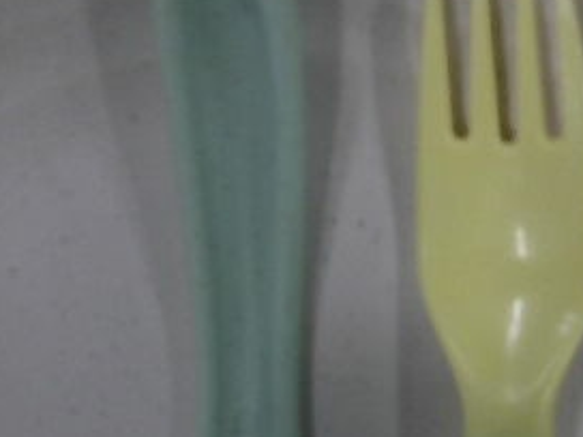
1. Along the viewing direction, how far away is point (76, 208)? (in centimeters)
Approx. 14.0 centimeters
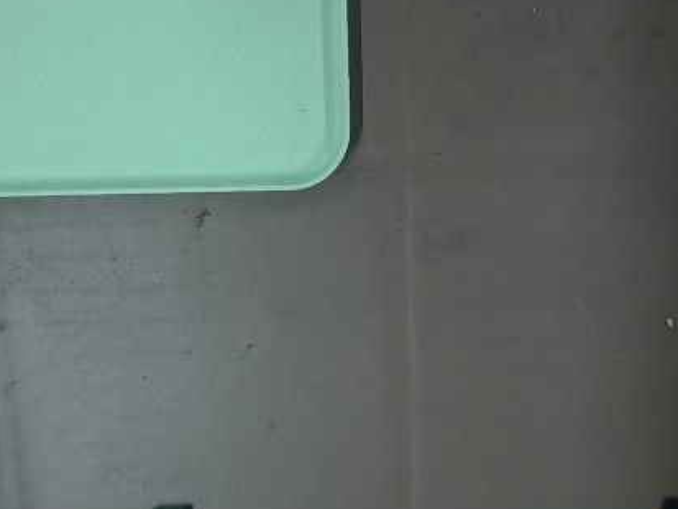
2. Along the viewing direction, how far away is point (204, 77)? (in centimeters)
Approx. 43.4 centimeters
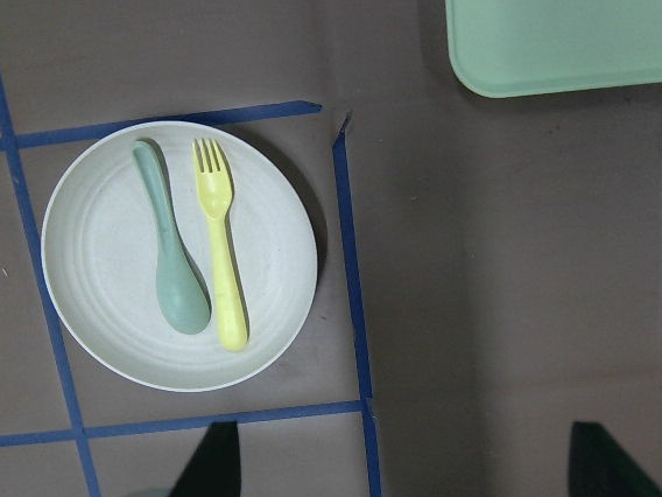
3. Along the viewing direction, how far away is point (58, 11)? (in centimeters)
Approx. 39.4 centimeters
